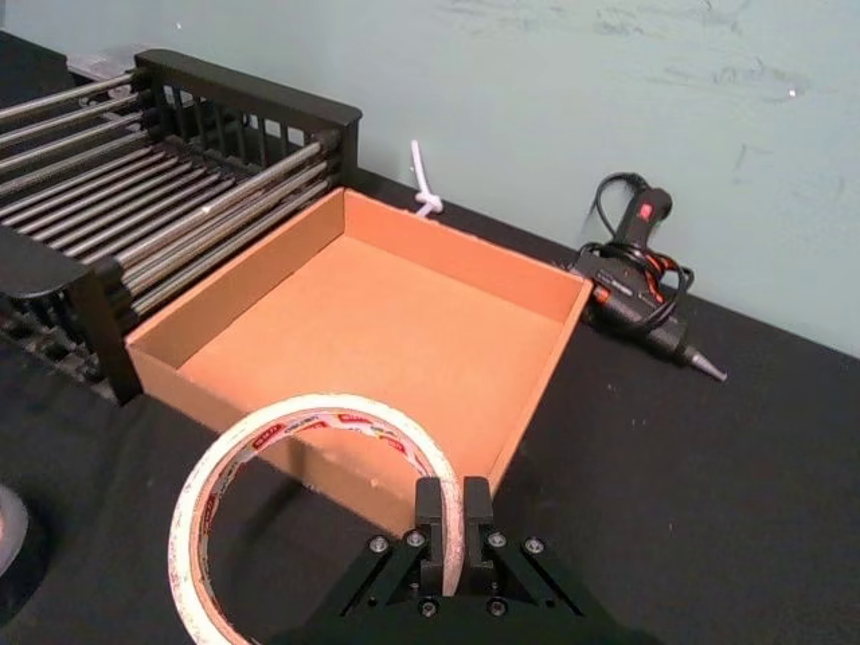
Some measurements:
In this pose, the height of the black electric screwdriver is 7 cm.
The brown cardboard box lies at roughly 35 cm from the camera.
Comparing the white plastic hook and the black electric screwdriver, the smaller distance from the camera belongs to the black electric screwdriver.
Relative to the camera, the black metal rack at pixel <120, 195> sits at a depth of 41 cm.
